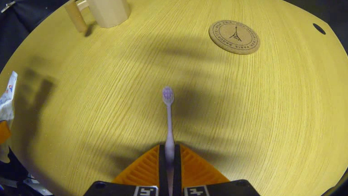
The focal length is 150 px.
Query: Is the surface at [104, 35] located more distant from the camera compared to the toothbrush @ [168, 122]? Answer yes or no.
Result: yes
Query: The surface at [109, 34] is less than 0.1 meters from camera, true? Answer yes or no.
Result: no
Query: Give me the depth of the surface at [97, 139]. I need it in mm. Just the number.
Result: 165
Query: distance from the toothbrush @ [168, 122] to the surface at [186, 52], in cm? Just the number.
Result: 12.4
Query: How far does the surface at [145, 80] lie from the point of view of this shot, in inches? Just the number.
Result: 7.6
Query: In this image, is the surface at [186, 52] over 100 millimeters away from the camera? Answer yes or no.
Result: yes
